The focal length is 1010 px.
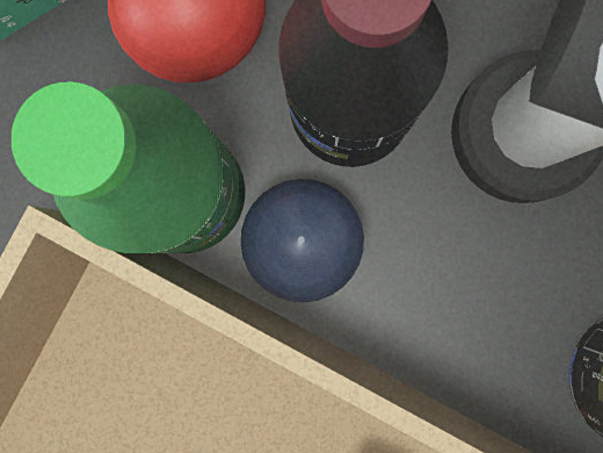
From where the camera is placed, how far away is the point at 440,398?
0.493m

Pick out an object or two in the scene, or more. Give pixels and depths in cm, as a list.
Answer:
- ball (302, 241): 43.9 cm
- bottle (130, 167): 28.2 cm

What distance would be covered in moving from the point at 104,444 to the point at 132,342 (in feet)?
0.168

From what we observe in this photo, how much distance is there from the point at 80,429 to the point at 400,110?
24.4 centimetres

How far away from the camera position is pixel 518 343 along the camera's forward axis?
49.3 centimetres

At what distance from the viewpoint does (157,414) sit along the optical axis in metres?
0.492

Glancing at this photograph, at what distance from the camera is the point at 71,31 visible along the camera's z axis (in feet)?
1.642

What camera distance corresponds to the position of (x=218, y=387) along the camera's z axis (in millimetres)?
492

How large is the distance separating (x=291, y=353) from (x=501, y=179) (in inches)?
5.67

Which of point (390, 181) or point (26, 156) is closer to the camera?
point (26, 156)

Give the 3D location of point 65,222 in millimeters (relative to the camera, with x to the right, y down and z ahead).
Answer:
(-90, -2, 388)

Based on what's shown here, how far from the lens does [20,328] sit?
0.429 m

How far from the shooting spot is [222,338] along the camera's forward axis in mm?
492

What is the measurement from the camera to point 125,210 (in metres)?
0.323

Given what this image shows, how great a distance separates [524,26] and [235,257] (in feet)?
0.593

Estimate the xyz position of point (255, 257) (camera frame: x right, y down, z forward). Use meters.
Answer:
(-0.020, 0.014, 0.449)

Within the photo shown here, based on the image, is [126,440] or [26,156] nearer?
[26,156]
